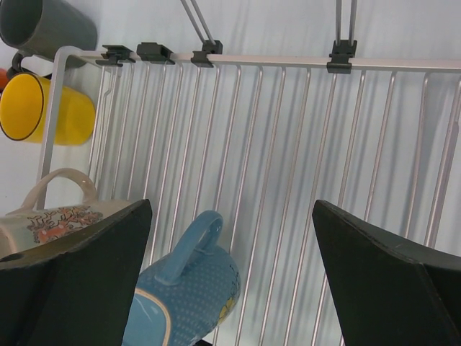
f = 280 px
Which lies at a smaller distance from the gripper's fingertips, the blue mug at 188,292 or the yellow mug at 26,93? The blue mug.
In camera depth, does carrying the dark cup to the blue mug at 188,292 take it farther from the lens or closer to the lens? Closer.
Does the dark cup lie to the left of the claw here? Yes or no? Yes.
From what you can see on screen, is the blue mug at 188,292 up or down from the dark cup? Down.
